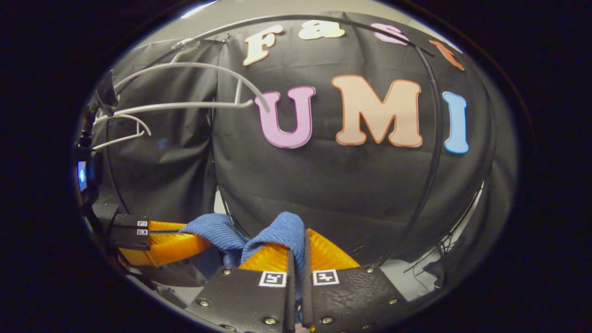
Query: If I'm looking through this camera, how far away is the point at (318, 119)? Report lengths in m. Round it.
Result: The estimated depth of the point at (318, 119) from the camera is 0.55 m.
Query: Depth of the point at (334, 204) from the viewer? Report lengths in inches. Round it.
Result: The z-distance from the camera to the point at (334, 204) is 26 in.
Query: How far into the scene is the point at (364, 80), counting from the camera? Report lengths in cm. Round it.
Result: Measured from the camera, the point at (364, 80) is 39 cm away.
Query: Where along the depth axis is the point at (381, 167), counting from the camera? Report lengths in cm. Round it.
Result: The range from the camera to the point at (381, 167) is 51 cm.
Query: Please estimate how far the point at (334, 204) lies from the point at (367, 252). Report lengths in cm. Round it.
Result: The point at (334, 204) and the point at (367, 252) are 45 cm apart.
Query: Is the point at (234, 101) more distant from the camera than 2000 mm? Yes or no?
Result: no
